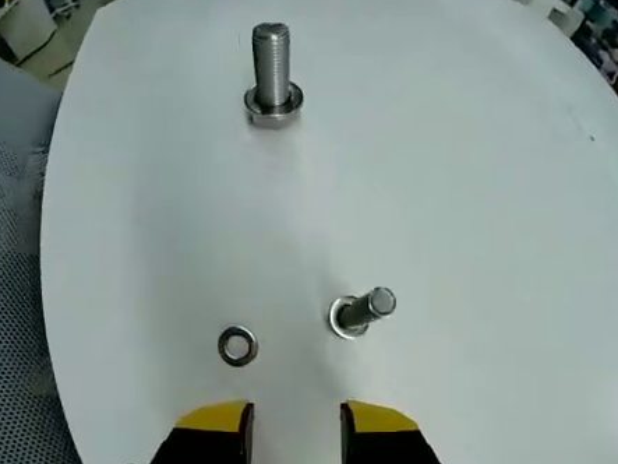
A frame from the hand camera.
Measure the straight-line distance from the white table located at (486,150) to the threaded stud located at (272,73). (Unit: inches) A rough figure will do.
7 in
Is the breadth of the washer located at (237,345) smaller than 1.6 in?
yes
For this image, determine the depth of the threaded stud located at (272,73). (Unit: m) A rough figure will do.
0.13 m
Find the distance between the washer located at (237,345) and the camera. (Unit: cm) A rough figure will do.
14 cm
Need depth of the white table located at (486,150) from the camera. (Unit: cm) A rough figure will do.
17 cm
